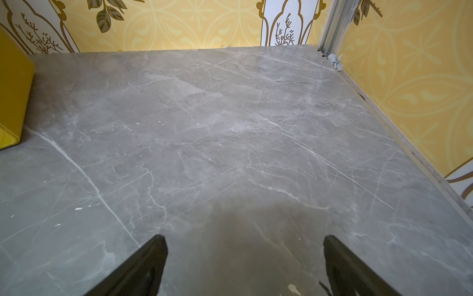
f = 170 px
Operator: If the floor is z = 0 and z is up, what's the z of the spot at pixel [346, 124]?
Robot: 0 mm
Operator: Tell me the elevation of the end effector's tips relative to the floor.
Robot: 58 mm
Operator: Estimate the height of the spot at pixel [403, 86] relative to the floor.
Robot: 17 mm
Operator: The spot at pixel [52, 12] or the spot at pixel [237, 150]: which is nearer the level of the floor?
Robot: the spot at pixel [237, 150]
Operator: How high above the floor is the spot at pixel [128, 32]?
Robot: 24 mm
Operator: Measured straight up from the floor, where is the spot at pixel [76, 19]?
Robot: 47 mm
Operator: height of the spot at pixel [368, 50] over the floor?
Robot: 27 mm
